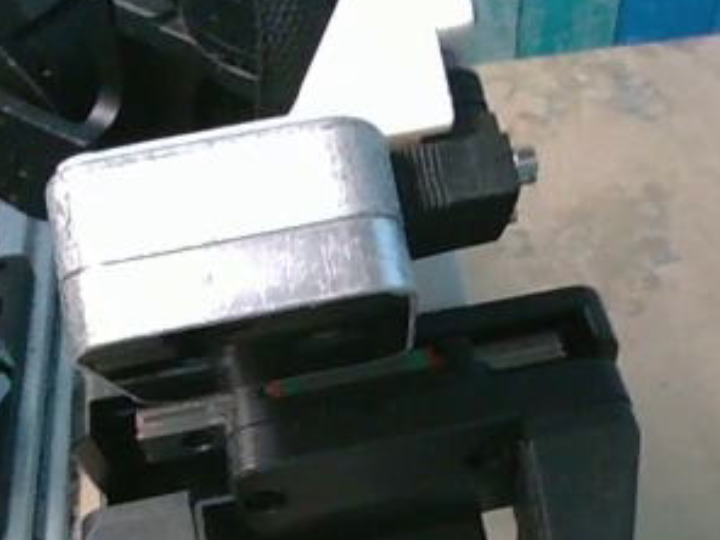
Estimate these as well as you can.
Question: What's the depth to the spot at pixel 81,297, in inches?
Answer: 4.3

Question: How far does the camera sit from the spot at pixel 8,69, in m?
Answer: 0.242

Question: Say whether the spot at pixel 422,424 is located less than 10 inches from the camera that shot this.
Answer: yes

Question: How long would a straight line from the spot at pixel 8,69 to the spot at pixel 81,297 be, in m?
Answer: 0.151

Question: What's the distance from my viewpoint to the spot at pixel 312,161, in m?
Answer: 0.114

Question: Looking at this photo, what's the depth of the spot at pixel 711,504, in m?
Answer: 0.419

